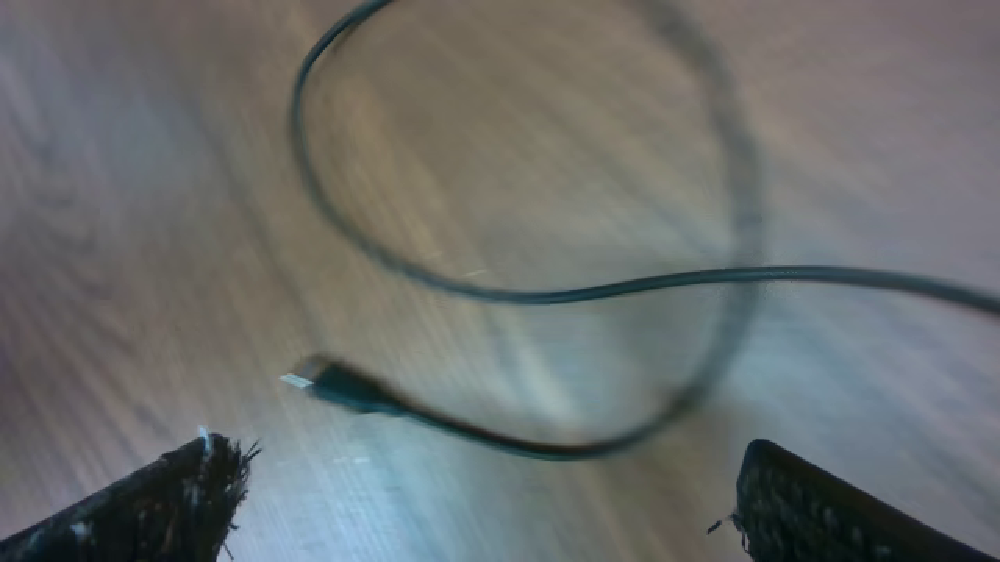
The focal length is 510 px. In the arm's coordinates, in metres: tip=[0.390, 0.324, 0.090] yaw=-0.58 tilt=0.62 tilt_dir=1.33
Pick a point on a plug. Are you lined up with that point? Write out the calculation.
Plug: at (332, 380)
Spot straight below the gripper: (557, 410)
Offset right in the image: about -0.095 m
Offset up in the image: about 0.010 m
Image right, in the arm's axes = (cos(yaw), sin(yaw)) = (cos(-0.58), sin(-0.58)) = (0.836, -0.548)
Image up, in the arm's axes = (-sin(yaw), cos(yaw)) = (0.548, 0.836)
Move = offset right * image right + offset up * image up = -0.095 * (0.836, -0.548) + 0.010 * (0.548, 0.836) = (-0.074, 0.060) m
New position = tip + move = (0.390, 0.324) + (-0.074, 0.060) = (0.316, 0.384) m
Distance to move = sqrt((-0.074)^2 + 0.060^2) = 0.095 m
Lined up (within 0.02 m)? 0.095 >= 0.02, so no
